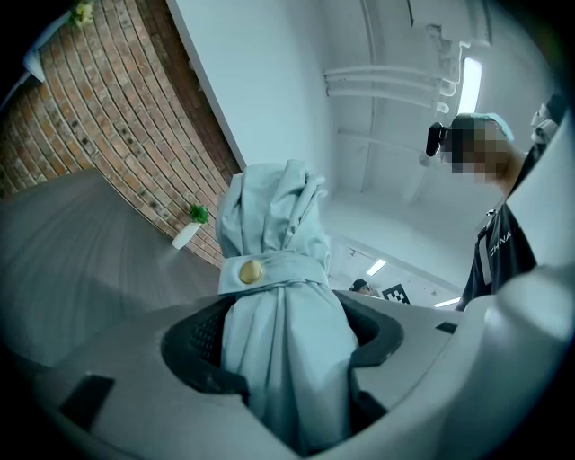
point (x=225, y=181) depth estimate = 0.90 meters
point (x=396, y=164) depth = 1.70 meters
point (x=337, y=259) camera depth = 4.55 meters
sensor-to-point (x=349, y=190) distance = 2.52 meters
greater camera distance (point (x=246, y=142), point (x=349, y=157)) = point (x=349, y=157)
spatial distance point (x=349, y=157) to point (x=246, y=142) = 1.91 meters
measured depth of point (x=370, y=119) = 1.37 meters
